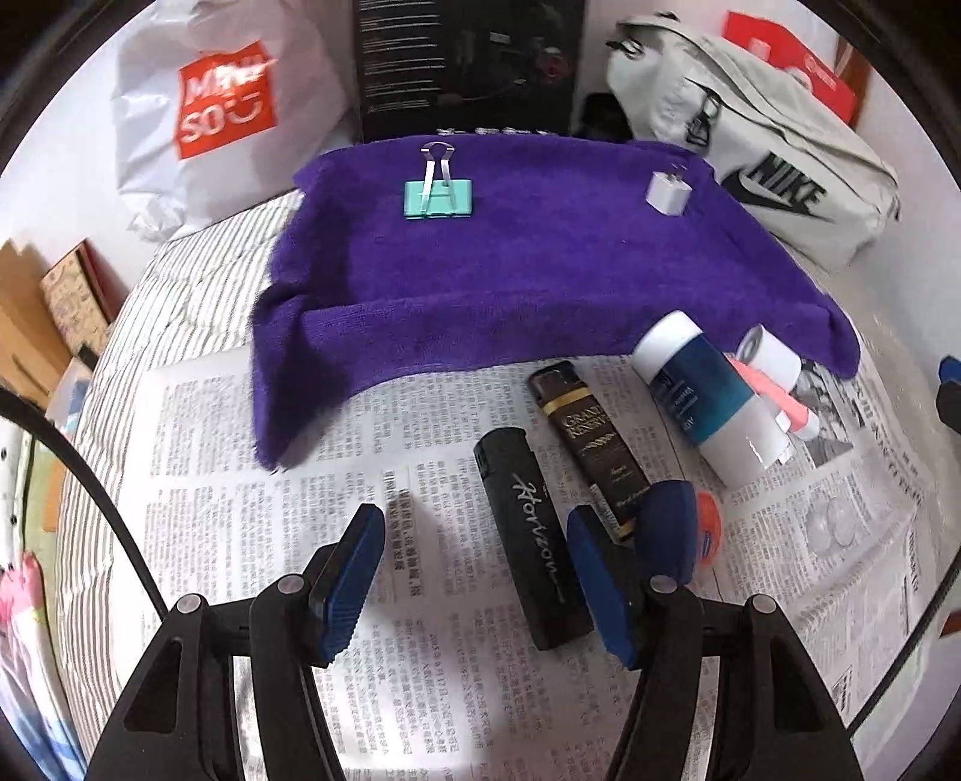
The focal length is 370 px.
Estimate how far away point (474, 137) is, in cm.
23.0
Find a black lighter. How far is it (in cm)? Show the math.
Position in the image: (534, 534)
Endpoints: (503, 545), (561, 526)
Span in pixels = √((561 − 503)² + (545 − 526)²) = 61 px
True span ≈ 2.0 cm
Distance from the camera = focal length × true span / span in pixels = 370 × 2.0 / 61 = 12.1 cm
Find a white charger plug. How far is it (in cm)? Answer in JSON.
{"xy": [667, 191], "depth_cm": 22.2}
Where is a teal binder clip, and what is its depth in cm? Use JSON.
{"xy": [438, 196], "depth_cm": 20.8}
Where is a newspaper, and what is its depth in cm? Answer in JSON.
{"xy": [420, 480], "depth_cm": 13.6}
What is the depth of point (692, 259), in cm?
20.8
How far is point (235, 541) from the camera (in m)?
0.119
